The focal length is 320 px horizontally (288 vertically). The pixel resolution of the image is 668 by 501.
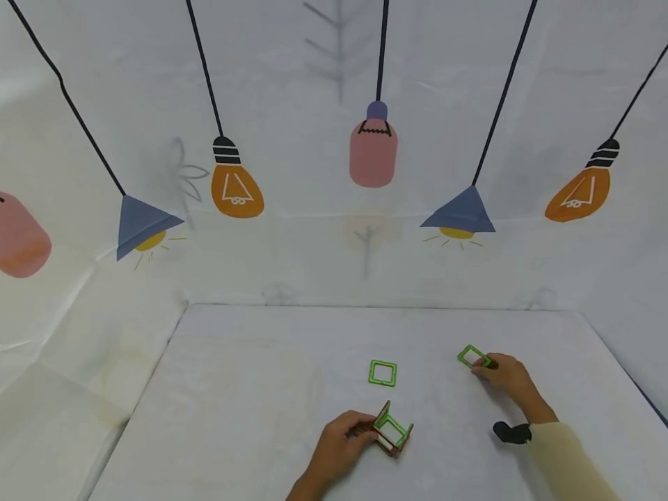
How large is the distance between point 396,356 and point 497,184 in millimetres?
439

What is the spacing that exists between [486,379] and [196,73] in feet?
2.538

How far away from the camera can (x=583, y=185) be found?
0.550m

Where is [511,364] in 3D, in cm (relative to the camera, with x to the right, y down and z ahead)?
(33.4, 23.9, 59.8)

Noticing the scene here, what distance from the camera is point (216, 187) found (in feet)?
1.922

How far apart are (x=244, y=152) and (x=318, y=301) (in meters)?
0.442

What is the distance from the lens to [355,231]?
642 millimetres

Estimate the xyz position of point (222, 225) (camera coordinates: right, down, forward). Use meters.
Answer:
(-0.227, -0.057, 0.646)

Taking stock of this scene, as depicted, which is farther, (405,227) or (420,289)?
(420,289)

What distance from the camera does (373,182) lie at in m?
0.556

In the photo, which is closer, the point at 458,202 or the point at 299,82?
the point at 299,82

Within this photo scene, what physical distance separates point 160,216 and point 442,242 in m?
0.559

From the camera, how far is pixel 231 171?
1.830ft

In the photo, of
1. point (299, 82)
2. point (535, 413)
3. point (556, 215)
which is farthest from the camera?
point (556, 215)

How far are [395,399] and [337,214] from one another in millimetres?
422

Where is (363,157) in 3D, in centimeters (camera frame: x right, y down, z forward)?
(4.9, -17.0, 52.6)

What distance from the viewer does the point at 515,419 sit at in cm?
55.2

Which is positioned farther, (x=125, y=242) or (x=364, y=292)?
(x=364, y=292)

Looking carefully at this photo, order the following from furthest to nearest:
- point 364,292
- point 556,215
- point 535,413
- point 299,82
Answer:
point 364,292 > point 556,215 > point 535,413 > point 299,82

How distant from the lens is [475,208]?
579 millimetres

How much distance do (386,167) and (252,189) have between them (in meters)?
0.240

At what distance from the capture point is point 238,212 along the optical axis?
618mm

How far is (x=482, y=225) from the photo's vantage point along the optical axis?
0.608 metres
